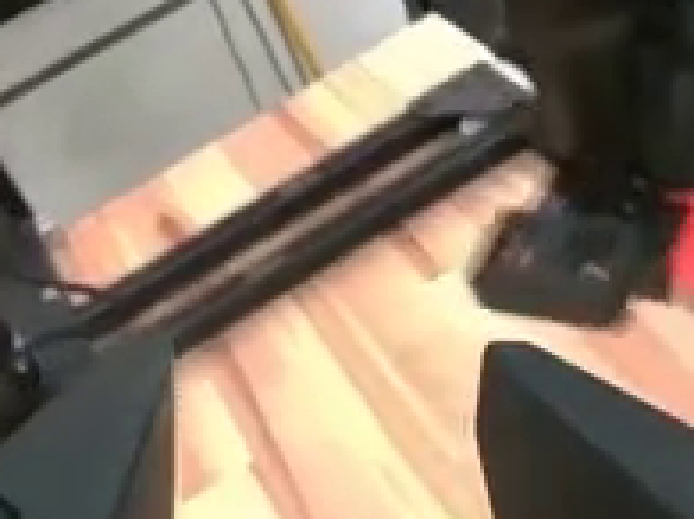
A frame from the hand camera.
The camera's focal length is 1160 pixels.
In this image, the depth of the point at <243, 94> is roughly 2.529 meters.
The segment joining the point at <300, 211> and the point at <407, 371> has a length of 0.155 meters.
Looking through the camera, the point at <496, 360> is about 0.105 meters away.
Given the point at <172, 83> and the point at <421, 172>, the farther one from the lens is the point at <172, 83>.
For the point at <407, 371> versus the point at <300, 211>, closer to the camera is the point at <407, 371>.
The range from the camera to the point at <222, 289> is 0.727 meters.
